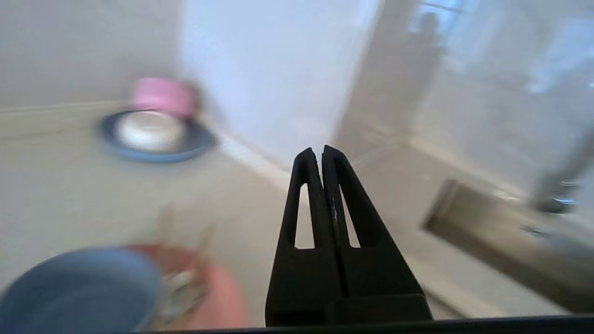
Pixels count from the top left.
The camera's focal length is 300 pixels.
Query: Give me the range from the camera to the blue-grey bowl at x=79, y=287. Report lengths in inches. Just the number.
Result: 11.3
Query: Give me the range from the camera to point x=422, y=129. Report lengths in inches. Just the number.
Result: 39.6
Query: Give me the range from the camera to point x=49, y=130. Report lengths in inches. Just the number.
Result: 21.3
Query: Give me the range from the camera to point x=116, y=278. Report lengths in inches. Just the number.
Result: 11.8
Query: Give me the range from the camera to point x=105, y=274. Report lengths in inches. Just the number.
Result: 11.6
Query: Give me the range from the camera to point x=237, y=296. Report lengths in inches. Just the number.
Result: 12.6
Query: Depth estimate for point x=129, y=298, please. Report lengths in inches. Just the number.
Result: 11.7
